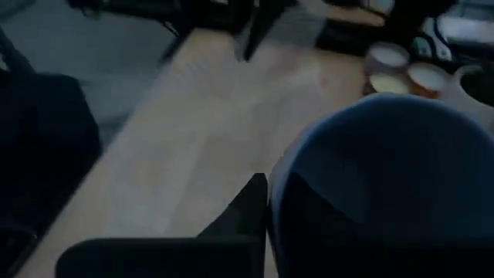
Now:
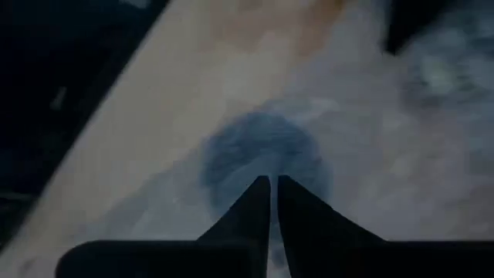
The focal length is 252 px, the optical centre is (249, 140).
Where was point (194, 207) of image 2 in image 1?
[184, 225]
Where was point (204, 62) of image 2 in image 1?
[191, 111]
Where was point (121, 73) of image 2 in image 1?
[127, 128]
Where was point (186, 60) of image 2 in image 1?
[177, 112]
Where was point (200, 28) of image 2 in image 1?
[187, 89]
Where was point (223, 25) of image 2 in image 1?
[205, 84]
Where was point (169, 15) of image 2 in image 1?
[164, 84]
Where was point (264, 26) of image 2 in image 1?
[238, 80]
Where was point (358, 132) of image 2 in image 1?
hidden
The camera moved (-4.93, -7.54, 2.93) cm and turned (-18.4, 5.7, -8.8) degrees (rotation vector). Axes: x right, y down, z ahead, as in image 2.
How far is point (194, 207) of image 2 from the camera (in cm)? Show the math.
In image 1: (184, 225)
Lens distortion: small
Without the rotation = (184, 225) rotated by (18.4, -5.7, 8.8) degrees = (154, 130)
Shift in y = 130 - 207 = -77 px
Pixels from centre = 130 - 140 = -10 px
Depth = (focal length * move down - pixels from centre * move ahead) / shift = (252 * (-7.54) - (-10) * 2.93) / (-77) = (-1900.08 - (-29.3)) / (-77) = -1870.78 / (-77) = 24.3 cm
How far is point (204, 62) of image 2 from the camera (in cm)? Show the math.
In image 1: (191, 111)
Lens distortion: small
Without the rotation = (191, 111) rotated by (18.4, -5.7, 8.8) degrees = (169, 8)
Shift in y = 8 - 62 = -54 px
Pixels from centre = 8 - 140 = -132 px
Depth = (focal length * move down - pixels from centre * move ahead) / shift = (252 * (-7.54) - (-132) * 2.93) / (-54) = (-1900.08 - (-386.76)) / (-54) = -1513.32 / (-54) = 28.0 cm
